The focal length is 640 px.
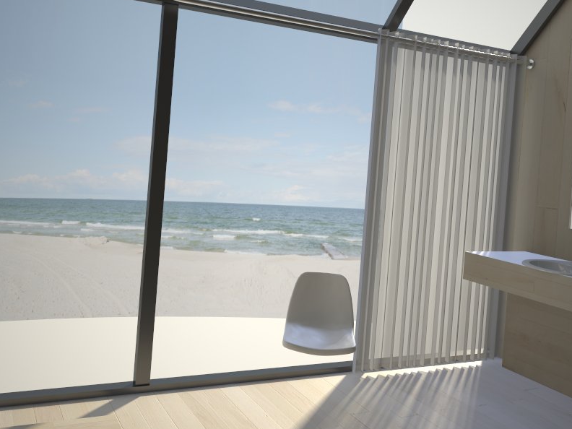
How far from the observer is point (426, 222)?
400 centimetres

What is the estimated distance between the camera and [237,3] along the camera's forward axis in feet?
11.3

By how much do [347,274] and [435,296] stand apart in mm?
10535

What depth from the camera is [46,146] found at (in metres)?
12.8

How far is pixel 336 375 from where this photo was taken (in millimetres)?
3954

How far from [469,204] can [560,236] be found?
60 centimetres

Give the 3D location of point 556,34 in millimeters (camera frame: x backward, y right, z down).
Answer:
(-4083, 1789, -1187)

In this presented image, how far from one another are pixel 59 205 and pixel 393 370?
10.4 m

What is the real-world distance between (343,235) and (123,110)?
18.0ft

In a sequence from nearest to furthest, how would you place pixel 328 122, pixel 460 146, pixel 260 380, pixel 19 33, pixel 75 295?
pixel 260 380 → pixel 460 146 → pixel 19 33 → pixel 75 295 → pixel 328 122

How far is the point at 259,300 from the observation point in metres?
14.4

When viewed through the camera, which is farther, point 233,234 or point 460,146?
point 233,234

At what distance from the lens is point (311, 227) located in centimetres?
1442

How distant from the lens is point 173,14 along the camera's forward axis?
10.9 feet

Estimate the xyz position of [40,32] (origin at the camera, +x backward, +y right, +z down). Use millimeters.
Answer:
(-12440, -4803, -3571)

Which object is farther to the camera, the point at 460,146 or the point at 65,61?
the point at 65,61

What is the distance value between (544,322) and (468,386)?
63cm

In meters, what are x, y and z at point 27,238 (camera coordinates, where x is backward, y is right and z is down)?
(-12.83, -5.06, 0.46)

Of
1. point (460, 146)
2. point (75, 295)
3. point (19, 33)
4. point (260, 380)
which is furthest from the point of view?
point (75, 295)

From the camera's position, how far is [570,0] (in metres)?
3.98

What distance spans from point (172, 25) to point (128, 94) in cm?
1038

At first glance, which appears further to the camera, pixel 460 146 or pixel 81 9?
pixel 81 9

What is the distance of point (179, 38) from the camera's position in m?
13.4
